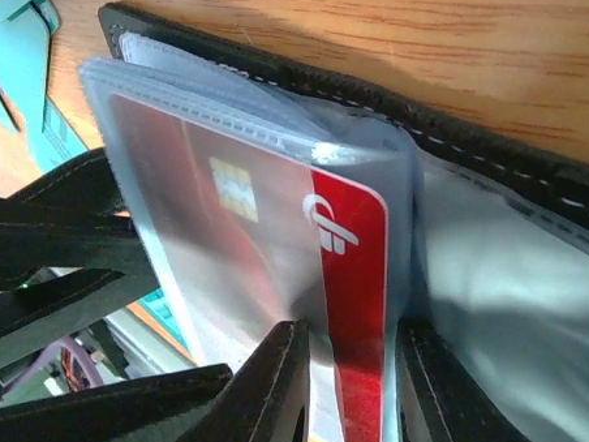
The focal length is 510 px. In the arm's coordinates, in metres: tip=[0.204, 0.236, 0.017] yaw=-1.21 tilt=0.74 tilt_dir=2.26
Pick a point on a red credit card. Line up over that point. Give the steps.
Red credit card: pixel (270, 240)
Spot straight below the gripper: (352, 347)
Gap right in the image ~ -0.012 m
Gap up in the image ~ 0.025 m
Image right, in the arm's axes = (cos(yaw), sin(yaw)) = (cos(-1.21), sin(-1.21)) = (0.353, -0.936)
Image up, in the arm's axes = (-sin(yaw), cos(yaw)) = (0.936, 0.353)
Move = gap right * image right + gap up * image up = -0.012 * (0.353, -0.936) + 0.025 * (0.936, 0.353) = (0.019, 0.020) m
Target = tip + move = (0.204, 0.236) + (0.019, 0.020) = (0.223, 0.256) m
Length of the move = sqrt(0.019**2 + 0.020**2) = 0.028 m
Lined up to begin with (within 0.02 m)? 0.028 >= 0.02, so no
